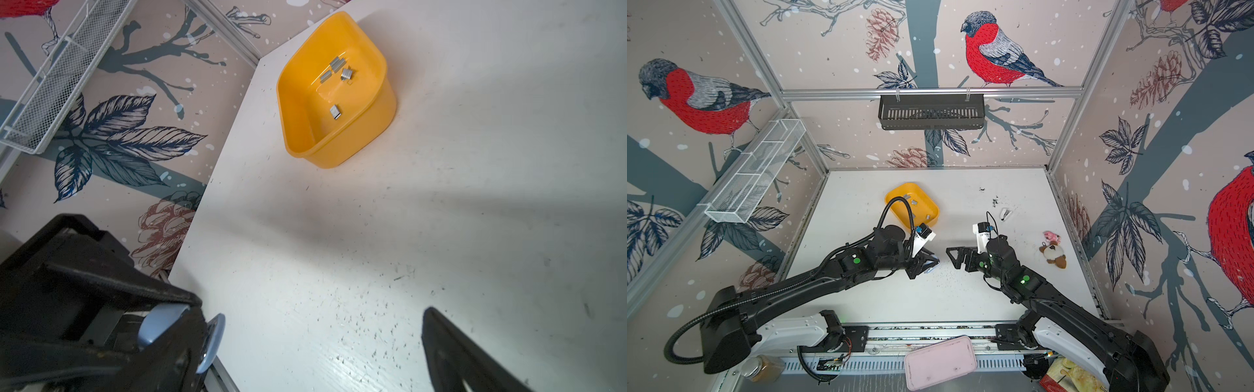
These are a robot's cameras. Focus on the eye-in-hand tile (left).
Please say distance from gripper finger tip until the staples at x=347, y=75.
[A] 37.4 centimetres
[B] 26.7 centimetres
[A]
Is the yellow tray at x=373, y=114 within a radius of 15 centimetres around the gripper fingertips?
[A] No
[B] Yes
[A]
